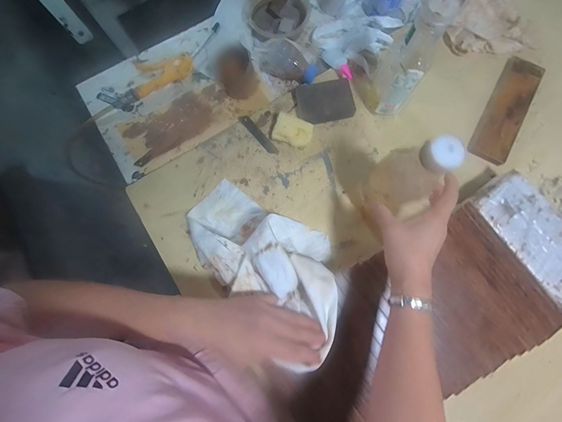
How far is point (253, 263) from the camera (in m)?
0.366
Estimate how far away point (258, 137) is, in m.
0.498
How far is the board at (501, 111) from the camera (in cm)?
49.4
